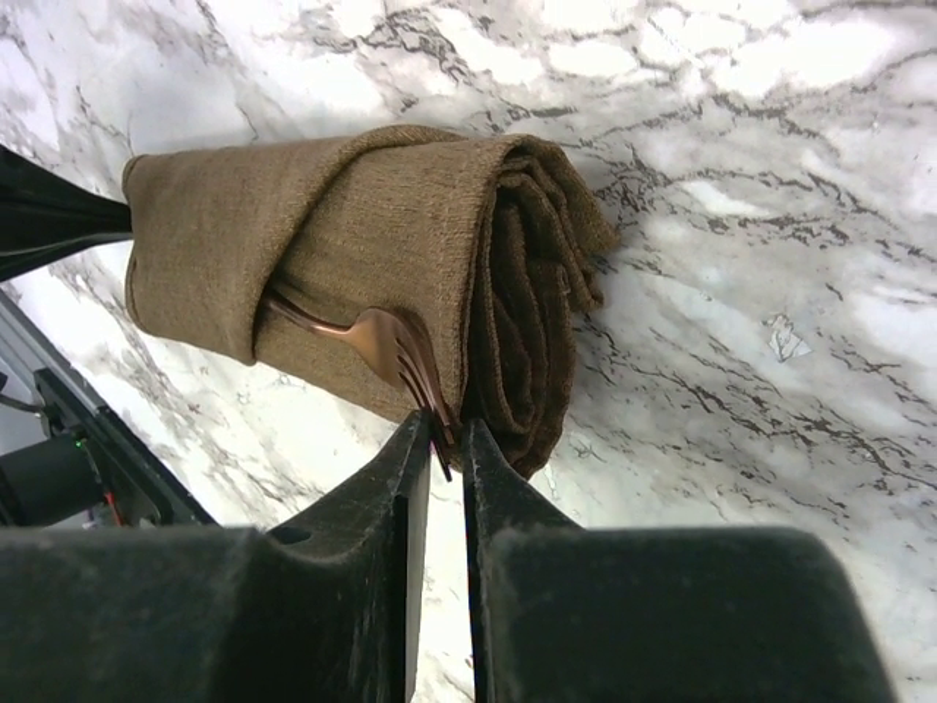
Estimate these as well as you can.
The off-center distance of the brown napkin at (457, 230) from the gripper centerline is 0.2 cm right.
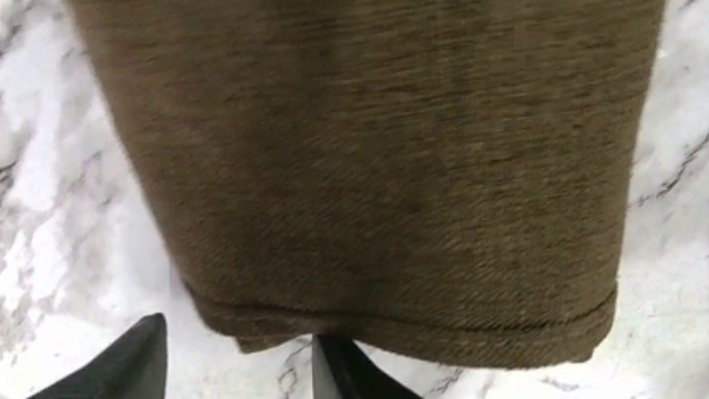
The off-center distance of the cloth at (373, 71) from the gripper centerline is 2.1 cm right.
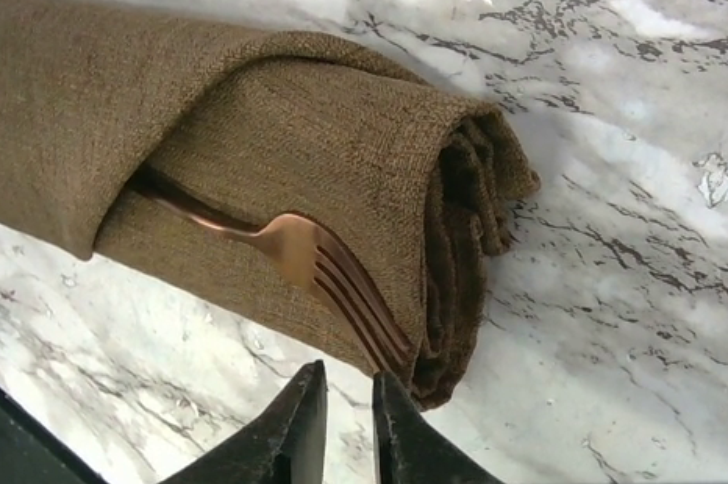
The off-center distance of the brown napkin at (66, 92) from the gripper centerline is 8.5 cm left.
